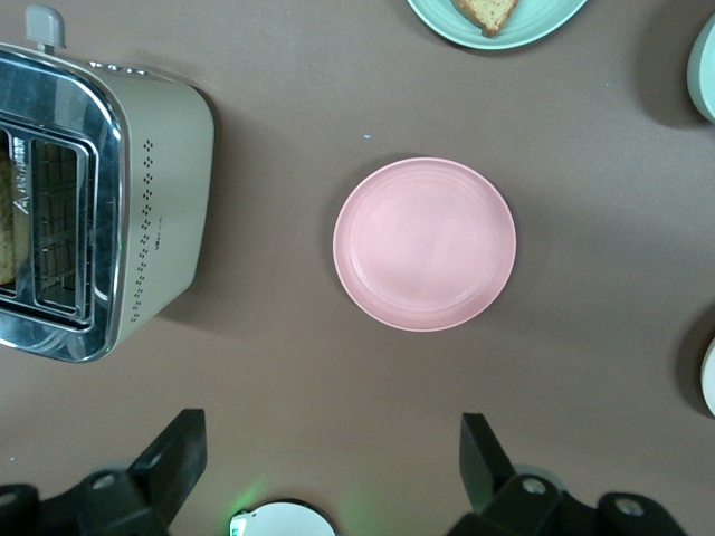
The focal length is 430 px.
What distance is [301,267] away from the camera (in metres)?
0.522

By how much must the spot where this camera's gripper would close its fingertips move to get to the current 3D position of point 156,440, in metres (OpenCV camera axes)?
(-0.050, -0.012, -0.036)

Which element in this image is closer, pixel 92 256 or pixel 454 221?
pixel 92 256

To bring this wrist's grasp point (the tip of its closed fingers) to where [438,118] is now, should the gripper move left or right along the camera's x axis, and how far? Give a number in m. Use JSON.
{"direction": "right", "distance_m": 0.091}

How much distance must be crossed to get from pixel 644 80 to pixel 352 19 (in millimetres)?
292

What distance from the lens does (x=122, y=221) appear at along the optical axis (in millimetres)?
335

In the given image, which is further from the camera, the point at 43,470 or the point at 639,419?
the point at 43,470

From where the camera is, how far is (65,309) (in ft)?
1.214

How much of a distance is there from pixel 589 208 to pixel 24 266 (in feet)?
1.781

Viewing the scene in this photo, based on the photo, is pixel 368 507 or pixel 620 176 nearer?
pixel 620 176

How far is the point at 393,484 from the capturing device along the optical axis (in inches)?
24.50

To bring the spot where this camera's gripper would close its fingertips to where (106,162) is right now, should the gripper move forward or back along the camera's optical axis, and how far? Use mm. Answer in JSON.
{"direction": "forward", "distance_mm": 151}

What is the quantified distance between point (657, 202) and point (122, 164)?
1.680 feet

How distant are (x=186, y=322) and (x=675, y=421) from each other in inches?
25.19

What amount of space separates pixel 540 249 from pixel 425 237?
13.1 centimetres

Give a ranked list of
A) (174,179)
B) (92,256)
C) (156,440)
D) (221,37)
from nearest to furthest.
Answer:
(156,440), (92,256), (174,179), (221,37)

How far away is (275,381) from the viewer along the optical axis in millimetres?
581

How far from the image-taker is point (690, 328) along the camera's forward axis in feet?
1.645

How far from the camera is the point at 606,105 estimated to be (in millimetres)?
430

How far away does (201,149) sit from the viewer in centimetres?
43.5

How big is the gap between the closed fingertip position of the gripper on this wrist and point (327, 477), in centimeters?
52.4

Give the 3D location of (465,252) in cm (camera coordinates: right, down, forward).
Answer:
(11.9, -2.3, 49.3)

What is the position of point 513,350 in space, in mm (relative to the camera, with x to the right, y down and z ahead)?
(188, 95, 533)

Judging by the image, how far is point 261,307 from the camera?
0.545 metres

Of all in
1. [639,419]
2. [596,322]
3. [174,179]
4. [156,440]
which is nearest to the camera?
[156,440]

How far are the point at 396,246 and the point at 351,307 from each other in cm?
9.7

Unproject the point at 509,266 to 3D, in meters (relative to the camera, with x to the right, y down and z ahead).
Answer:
(0.167, -0.007, 0.484)
